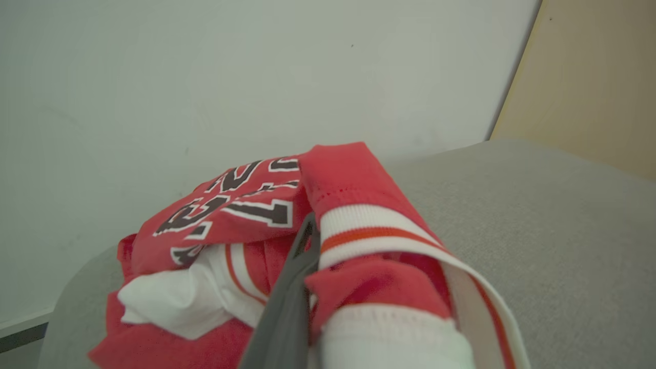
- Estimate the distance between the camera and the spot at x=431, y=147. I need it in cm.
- Close to 82.8 cm.
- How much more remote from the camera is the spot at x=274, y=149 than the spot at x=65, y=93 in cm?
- 21.2 cm more distance.
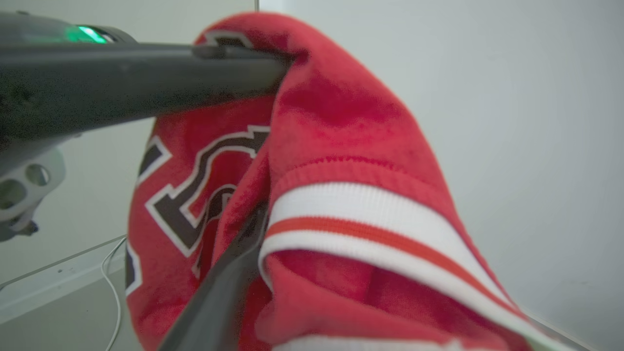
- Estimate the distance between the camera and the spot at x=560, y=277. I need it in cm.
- Close to 50.2 cm.
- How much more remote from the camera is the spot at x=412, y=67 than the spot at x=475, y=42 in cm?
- 11.4 cm more distance.
